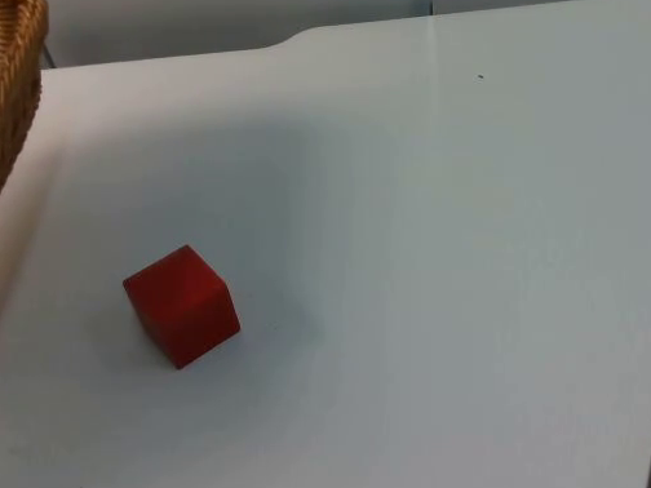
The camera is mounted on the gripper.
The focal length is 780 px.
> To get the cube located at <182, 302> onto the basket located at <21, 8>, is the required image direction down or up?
up
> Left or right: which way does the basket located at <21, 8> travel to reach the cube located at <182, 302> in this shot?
right
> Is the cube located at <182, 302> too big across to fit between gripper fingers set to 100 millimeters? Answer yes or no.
no
